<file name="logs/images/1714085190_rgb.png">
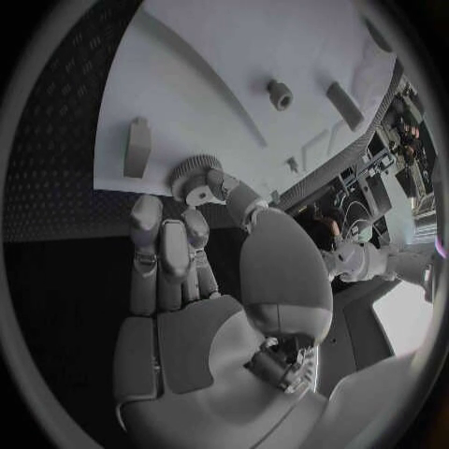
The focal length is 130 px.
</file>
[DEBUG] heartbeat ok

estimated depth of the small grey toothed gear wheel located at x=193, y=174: 111 millimeters
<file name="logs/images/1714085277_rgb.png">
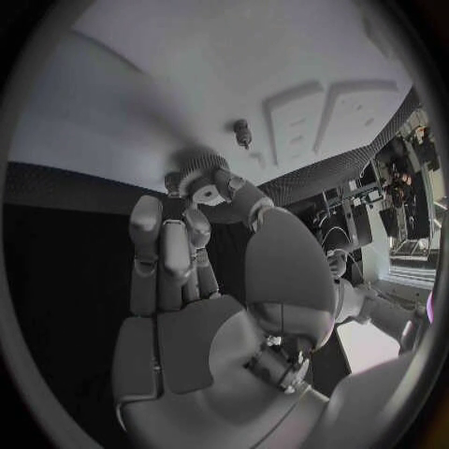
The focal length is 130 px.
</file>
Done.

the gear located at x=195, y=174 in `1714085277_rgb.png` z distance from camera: 119 millimeters
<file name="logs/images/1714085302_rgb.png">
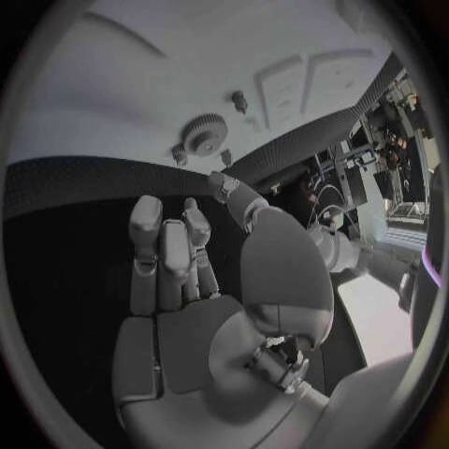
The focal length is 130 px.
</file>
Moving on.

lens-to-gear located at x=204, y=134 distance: 131 millimeters
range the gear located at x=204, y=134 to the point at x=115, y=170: 126 millimeters
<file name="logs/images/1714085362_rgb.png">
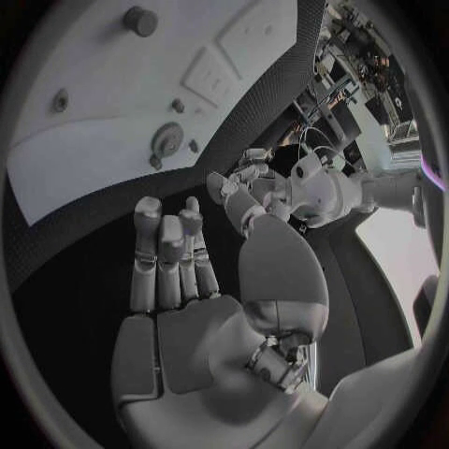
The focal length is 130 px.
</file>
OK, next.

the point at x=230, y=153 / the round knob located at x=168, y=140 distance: 387 millimeters
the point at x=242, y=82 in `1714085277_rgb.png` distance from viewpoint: 62 millimeters
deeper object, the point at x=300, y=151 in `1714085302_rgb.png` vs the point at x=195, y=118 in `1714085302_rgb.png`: the point at x=300, y=151 in `1714085302_rgb.png`
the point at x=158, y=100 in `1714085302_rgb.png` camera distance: 80 millimeters
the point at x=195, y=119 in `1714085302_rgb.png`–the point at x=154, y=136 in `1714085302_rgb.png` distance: 49 millimeters
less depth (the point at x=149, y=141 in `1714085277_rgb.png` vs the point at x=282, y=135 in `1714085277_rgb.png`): the point at x=149, y=141 in `1714085277_rgb.png`
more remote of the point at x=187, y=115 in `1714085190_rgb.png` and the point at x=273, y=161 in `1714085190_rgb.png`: the point at x=273, y=161 in `1714085190_rgb.png`
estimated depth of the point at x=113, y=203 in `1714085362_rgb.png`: 198 millimeters
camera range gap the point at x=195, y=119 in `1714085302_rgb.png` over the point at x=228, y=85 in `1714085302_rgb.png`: 30 millimeters
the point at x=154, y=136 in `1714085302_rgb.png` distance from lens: 116 millimeters
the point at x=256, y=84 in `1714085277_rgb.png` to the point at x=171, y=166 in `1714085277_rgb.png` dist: 105 millimeters
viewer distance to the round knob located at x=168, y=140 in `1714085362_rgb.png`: 176 millimeters
